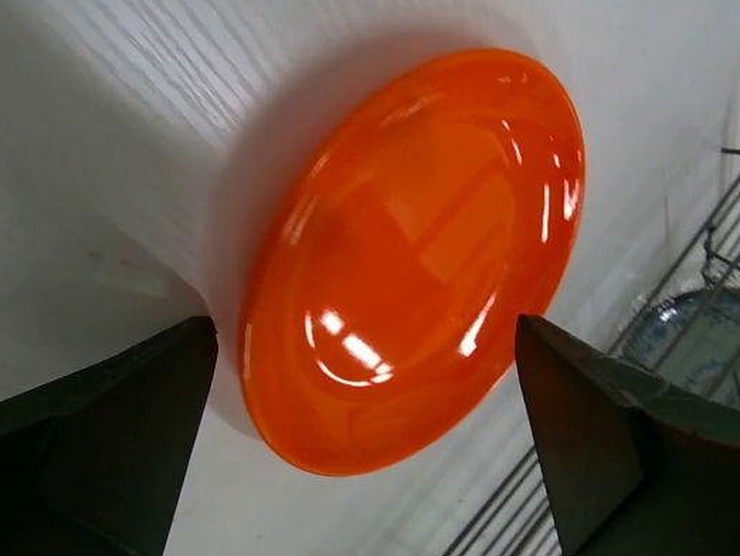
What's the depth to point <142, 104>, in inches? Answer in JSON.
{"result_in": 4.6}

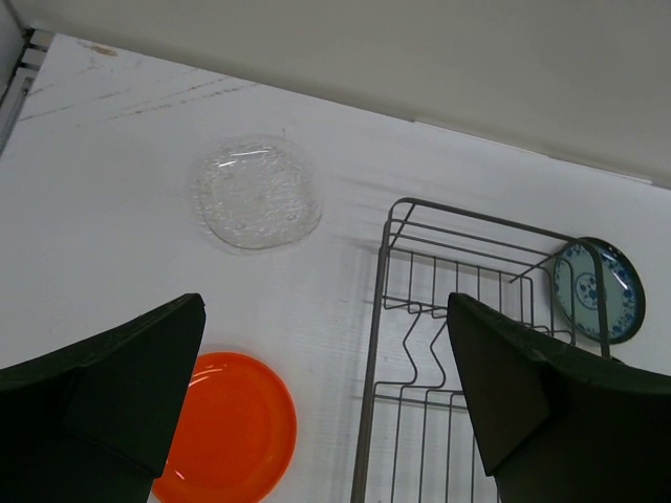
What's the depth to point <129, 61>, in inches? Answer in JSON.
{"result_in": 20.1}

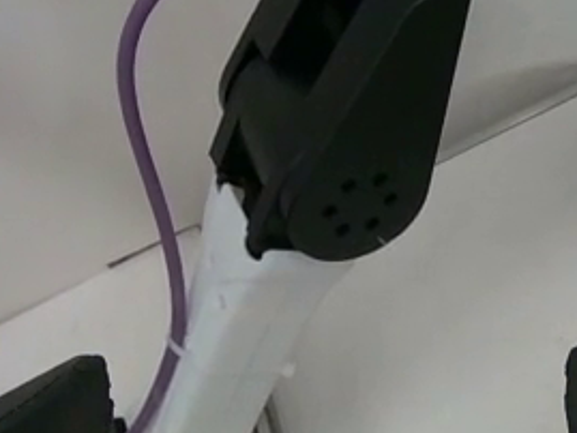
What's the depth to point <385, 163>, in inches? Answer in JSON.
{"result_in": 12.9}

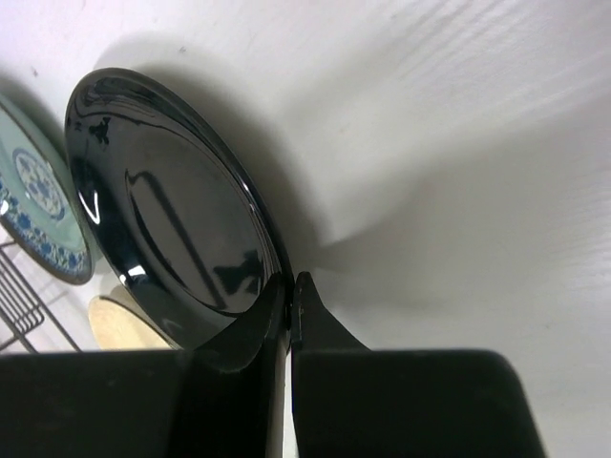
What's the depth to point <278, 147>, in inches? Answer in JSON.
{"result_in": 5.4}

